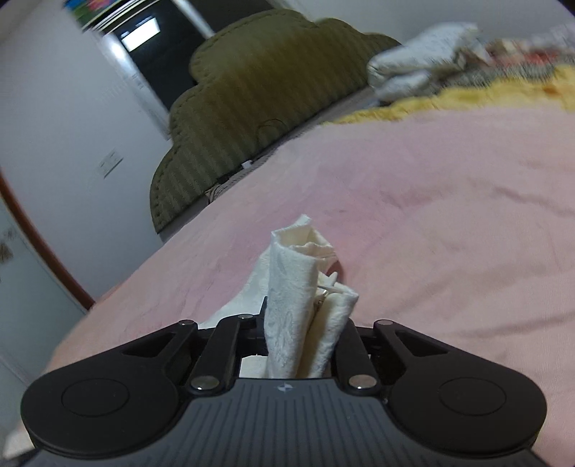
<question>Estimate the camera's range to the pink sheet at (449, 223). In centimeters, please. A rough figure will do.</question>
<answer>~17 centimeters</answer>
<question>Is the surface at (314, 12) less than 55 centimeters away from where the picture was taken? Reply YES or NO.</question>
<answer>NO</answer>
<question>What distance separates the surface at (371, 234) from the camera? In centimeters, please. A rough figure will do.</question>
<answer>~22 centimeters</answer>
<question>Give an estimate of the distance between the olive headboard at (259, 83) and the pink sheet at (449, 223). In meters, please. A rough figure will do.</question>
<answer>~1.47 meters</answer>
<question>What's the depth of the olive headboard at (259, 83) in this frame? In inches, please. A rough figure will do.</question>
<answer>~52 inches</answer>
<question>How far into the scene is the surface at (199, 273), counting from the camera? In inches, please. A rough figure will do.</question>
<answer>~15 inches</answer>
